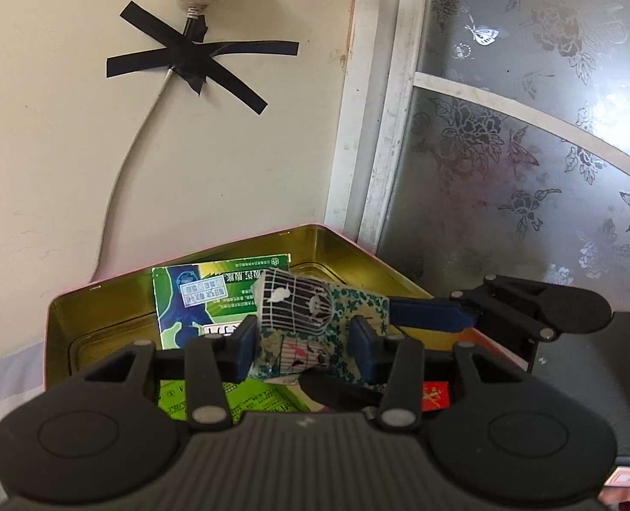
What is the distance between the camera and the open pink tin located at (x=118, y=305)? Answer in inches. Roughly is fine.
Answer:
approx. 10 inches
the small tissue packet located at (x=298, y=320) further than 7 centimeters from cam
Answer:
yep
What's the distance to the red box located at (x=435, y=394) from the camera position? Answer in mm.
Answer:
approx. 230 millimeters
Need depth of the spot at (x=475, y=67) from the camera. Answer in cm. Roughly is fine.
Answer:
approx. 34 centimeters
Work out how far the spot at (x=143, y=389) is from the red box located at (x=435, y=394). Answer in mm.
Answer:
approx. 229 millimeters
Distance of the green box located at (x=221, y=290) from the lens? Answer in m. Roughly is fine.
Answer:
approx. 0.27 meters
